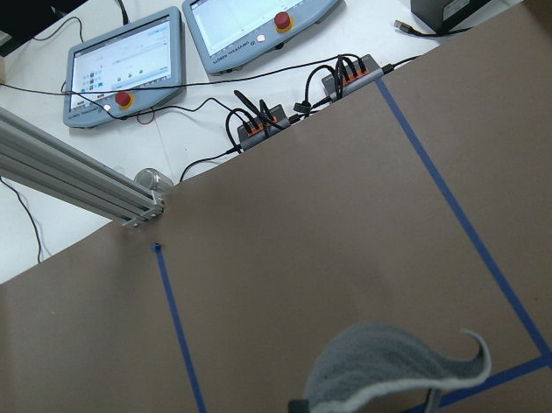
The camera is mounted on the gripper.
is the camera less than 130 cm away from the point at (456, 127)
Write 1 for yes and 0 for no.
1
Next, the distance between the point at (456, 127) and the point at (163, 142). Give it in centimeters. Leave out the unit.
54.4
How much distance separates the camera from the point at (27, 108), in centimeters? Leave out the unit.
98.9
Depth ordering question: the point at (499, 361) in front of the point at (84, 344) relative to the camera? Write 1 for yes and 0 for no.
1
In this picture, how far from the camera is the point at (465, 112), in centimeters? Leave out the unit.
52.1
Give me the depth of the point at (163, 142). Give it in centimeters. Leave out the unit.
81.2
